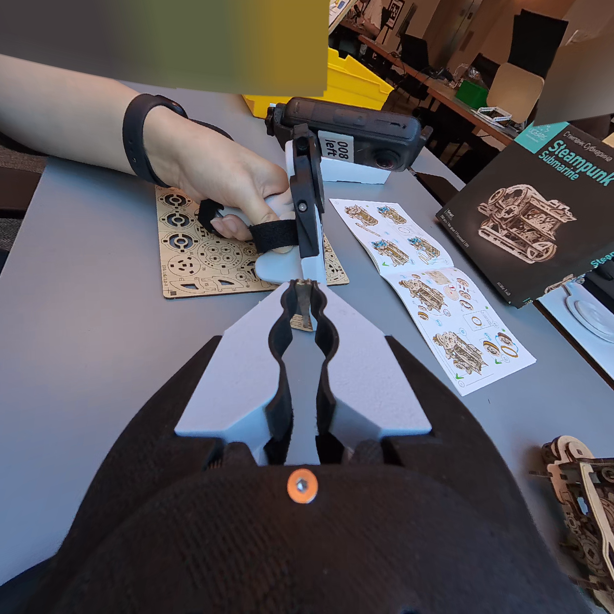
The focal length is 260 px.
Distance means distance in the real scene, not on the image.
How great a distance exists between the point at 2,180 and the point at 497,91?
2.503 metres

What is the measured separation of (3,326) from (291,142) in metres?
0.232

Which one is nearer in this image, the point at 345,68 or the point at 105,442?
the point at 105,442

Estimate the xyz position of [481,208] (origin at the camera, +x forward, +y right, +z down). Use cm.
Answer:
(38.1, 25.8, -14.6)

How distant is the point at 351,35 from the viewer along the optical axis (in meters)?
3.198

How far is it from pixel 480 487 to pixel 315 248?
0.167 metres

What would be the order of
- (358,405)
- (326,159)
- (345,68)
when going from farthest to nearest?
(345,68)
(326,159)
(358,405)

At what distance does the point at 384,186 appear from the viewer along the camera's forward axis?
47.9 cm

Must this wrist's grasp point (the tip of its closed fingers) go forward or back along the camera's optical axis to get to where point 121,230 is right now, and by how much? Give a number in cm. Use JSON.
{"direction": "forward", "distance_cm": 8.2}

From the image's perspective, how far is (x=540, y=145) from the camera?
33.2 centimetres

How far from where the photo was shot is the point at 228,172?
0.200 meters

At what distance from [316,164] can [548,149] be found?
33.6 centimetres

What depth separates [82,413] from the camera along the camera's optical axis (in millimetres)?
149

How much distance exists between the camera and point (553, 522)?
193 mm

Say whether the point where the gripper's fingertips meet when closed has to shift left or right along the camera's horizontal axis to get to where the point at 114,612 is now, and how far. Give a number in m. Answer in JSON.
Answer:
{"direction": "left", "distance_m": 0.026}

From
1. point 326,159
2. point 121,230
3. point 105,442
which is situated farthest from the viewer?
point 326,159

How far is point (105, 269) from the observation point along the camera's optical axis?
8.17 inches

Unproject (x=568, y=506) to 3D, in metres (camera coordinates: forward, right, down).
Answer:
(0.177, 0.179, 0.137)

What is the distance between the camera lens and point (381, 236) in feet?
1.176

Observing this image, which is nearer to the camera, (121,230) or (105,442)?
(105,442)

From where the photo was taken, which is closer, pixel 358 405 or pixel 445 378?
pixel 358 405

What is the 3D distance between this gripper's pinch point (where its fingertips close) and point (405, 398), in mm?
95

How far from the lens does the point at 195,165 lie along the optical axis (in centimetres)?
20.7

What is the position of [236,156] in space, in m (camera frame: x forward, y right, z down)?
(0.207, -0.057, -0.120)

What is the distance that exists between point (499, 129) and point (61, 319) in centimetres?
223.2

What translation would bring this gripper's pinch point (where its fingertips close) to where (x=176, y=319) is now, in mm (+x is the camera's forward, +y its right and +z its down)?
(47, -100, 23)

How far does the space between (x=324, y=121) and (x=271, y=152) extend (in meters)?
0.253
